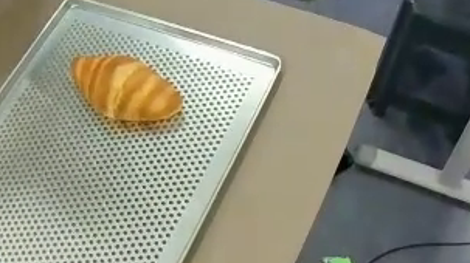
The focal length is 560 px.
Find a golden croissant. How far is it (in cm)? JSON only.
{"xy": [124, 90], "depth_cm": 60.2}
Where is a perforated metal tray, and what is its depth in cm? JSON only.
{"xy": [67, 222], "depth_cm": 58.5}
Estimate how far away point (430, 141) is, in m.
1.458
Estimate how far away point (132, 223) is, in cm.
56.9
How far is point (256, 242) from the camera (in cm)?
53.3
